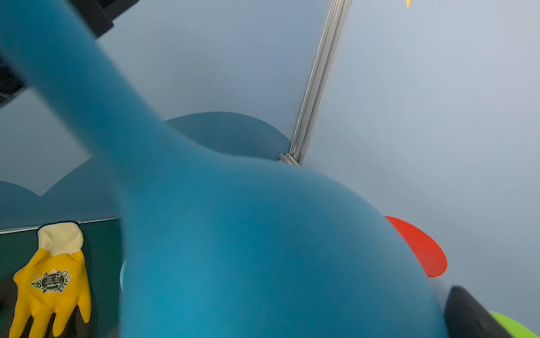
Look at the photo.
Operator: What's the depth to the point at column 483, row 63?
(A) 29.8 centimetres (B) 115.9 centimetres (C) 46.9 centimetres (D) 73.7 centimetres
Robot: (C)
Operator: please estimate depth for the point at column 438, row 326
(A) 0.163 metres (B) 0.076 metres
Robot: (B)
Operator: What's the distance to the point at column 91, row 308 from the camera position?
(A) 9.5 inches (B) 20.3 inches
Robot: (B)
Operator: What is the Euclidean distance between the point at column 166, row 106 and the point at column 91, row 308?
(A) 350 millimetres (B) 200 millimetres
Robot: (A)
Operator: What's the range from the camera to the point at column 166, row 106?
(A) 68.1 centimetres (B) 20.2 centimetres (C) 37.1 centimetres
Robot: (A)
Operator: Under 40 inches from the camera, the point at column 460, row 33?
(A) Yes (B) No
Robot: (A)
